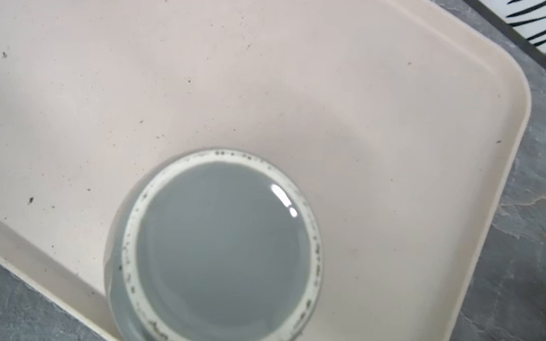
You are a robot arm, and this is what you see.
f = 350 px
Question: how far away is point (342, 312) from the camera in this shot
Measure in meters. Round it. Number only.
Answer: 0.20

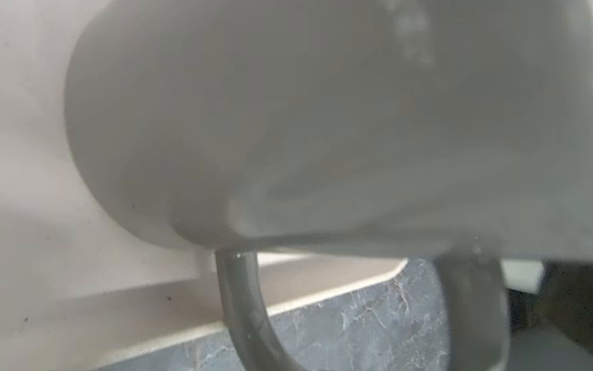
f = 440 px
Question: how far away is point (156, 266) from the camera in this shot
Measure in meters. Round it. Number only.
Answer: 0.13

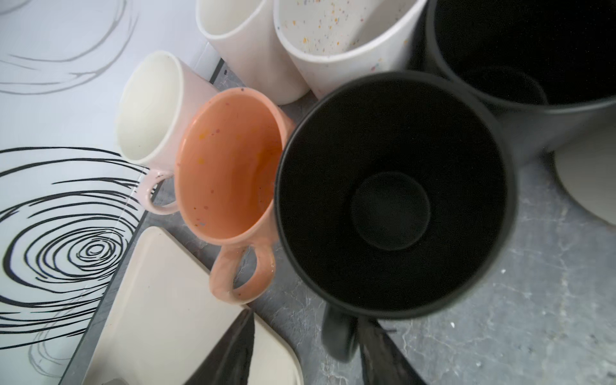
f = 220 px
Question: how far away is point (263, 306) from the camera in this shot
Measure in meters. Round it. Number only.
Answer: 0.21

